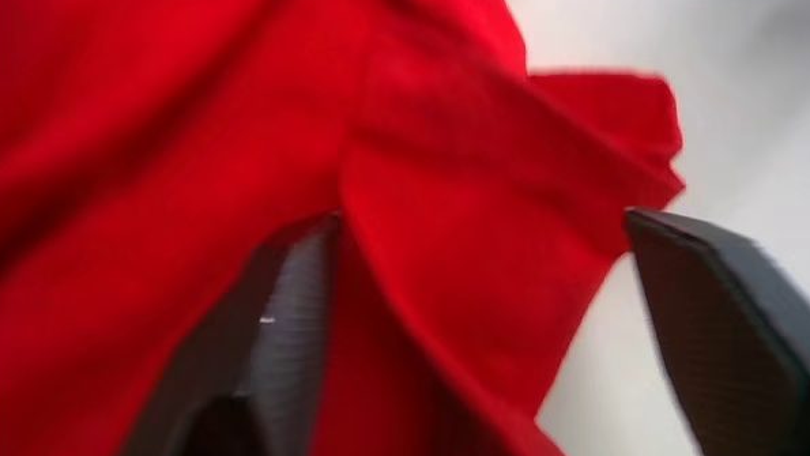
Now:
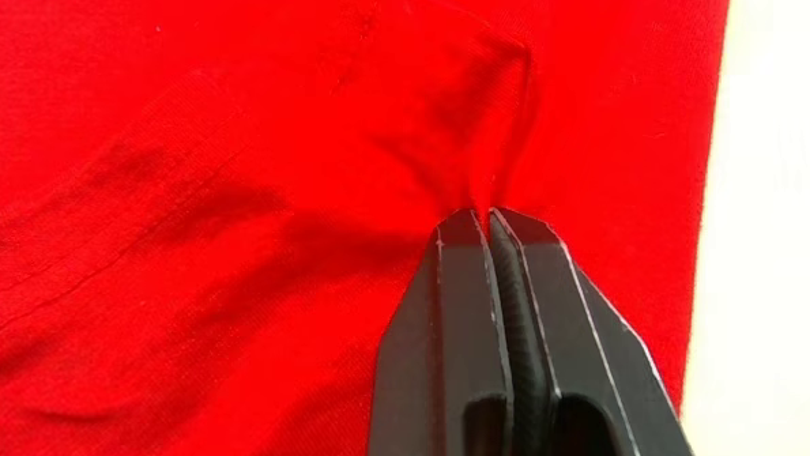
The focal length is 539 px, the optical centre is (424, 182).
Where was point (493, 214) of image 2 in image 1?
moved
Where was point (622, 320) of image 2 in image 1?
on the gripper
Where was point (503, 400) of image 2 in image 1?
on the gripper
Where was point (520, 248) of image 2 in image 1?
on the gripper
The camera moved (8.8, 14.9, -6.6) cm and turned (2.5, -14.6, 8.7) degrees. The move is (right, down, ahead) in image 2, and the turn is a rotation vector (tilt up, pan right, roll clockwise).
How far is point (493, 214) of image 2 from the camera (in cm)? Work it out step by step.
Match in image 1: it moved, so can't triangulate
Estimated depth ≈ 8.4 cm
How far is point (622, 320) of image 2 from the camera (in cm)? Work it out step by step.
Match in image 1: it moves with the camera, so can't triangulate
Estimated depth ≈ 6.5 cm
